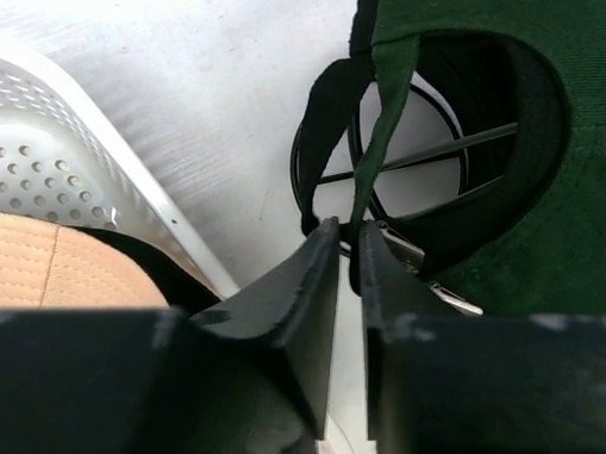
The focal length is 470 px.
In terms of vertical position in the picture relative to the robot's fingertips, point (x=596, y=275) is further down.
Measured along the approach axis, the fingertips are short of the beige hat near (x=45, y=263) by 1 centimeter.
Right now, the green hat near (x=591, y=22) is 9 centimeters from the gripper tips.
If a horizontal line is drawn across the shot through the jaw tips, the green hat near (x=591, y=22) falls above it.
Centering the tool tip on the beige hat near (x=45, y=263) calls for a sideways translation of 13 centimeters to the left.
